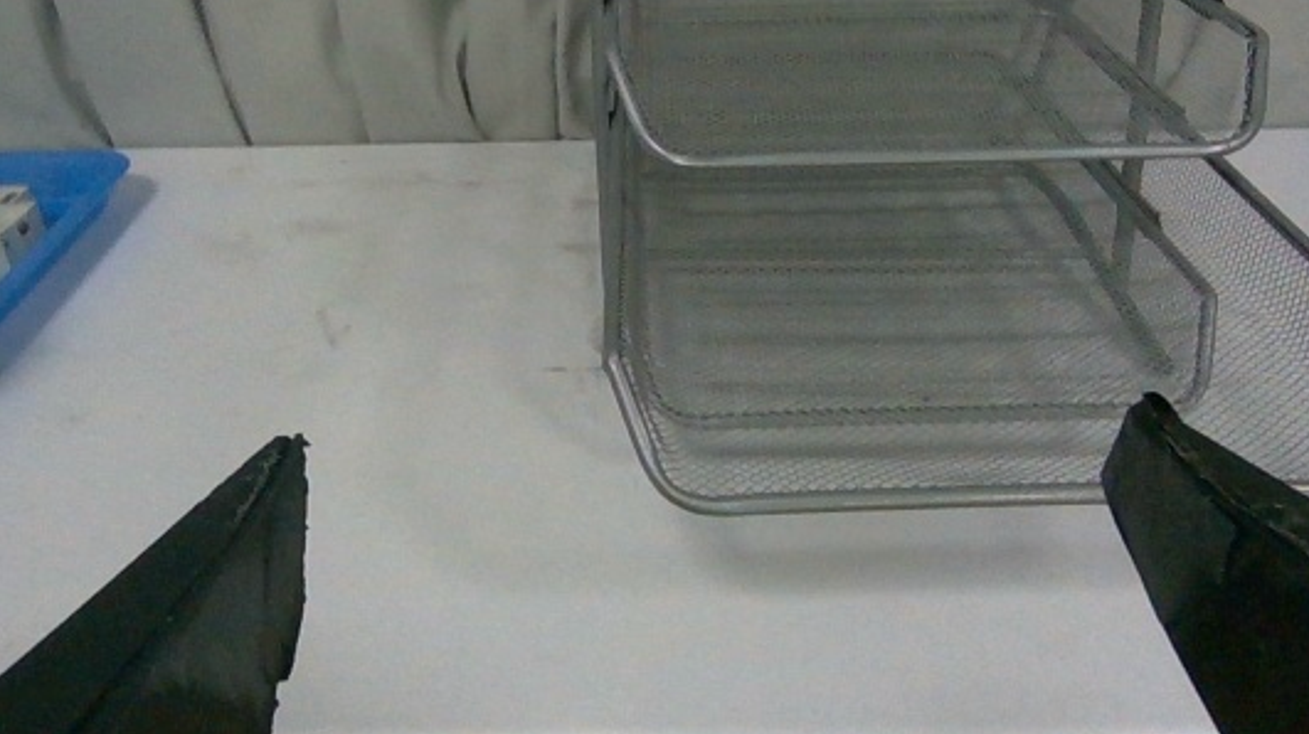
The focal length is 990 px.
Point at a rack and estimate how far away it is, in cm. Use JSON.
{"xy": [925, 215], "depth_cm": 62.9}
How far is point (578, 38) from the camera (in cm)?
67.2
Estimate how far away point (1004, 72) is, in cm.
65.6
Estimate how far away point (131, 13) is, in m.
0.670
